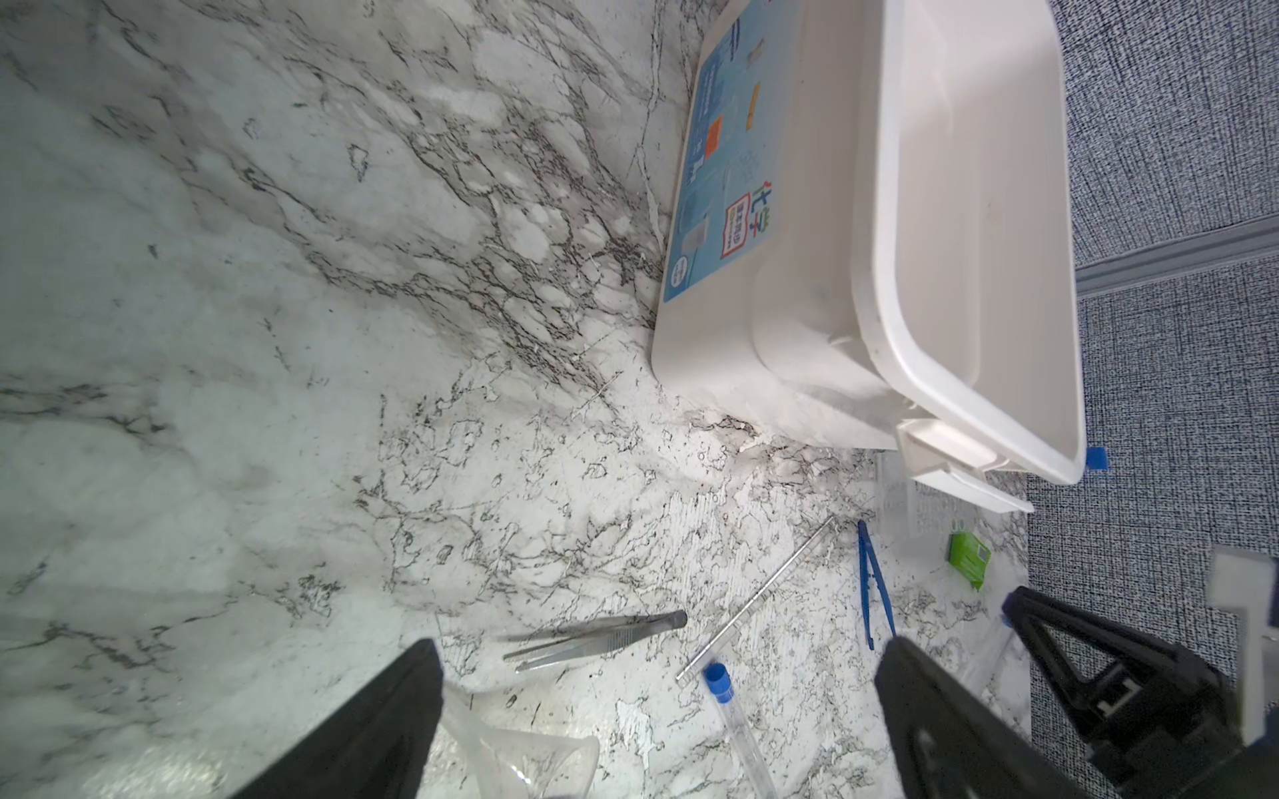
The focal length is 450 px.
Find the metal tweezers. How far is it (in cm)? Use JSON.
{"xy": [633, 628], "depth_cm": 27.1}
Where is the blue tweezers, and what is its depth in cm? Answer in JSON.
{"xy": [863, 534], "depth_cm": 41.8}
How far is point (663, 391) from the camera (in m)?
0.30
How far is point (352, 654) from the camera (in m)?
0.19
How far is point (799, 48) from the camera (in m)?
0.22
